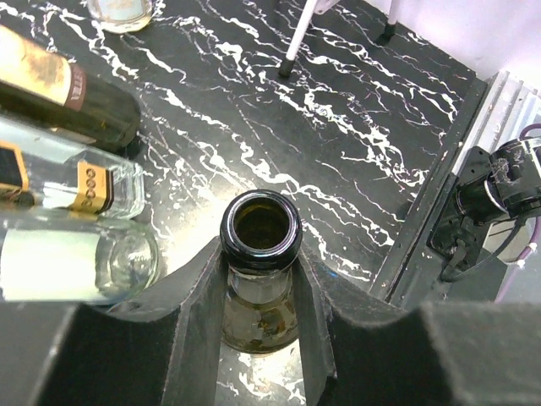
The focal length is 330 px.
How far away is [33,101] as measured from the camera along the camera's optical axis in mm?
296

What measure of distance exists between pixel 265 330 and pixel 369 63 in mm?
506

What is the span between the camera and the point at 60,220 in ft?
0.990

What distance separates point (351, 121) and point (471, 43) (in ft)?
0.967

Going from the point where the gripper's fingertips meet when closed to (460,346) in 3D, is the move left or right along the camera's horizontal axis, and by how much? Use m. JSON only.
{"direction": "right", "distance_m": 0.021}

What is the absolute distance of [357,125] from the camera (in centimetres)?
49.4

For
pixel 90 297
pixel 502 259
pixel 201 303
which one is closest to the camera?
pixel 201 303

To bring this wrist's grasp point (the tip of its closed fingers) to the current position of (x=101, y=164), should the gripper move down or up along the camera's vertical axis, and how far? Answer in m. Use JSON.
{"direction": "up", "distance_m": 0.059}

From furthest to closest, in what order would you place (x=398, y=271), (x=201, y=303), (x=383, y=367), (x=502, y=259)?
(x=502, y=259) → (x=398, y=271) → (x=201, y=303) → (x=383, y=367)

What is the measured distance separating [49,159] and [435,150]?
0.504 m

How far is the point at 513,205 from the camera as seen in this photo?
38.1cm

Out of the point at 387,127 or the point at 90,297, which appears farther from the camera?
the point at 387,127

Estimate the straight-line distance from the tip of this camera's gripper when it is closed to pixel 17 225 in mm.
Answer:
220

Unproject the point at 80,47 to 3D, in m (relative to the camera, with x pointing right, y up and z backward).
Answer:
(-0.255, 0.219, -0.454)

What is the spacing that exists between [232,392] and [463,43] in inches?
27.67

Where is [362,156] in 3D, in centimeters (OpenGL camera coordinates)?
(14.2, 7.2, -47.8)

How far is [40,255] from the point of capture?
281 mm

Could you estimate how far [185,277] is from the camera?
0.094 meters

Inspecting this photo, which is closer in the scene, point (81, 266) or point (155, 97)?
point (81, 266)

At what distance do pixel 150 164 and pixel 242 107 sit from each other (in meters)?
0.150

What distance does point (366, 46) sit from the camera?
0.552 m

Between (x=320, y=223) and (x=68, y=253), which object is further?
(x=320, y=223)

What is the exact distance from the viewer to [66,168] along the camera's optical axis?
29.0 centimetres

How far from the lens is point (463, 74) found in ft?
1.882

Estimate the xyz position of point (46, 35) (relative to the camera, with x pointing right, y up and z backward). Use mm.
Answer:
(-300, 234, -450)

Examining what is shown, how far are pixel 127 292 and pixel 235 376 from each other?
0.912ft

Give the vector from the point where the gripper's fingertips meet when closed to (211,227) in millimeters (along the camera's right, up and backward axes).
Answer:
(-62, -9, -254)
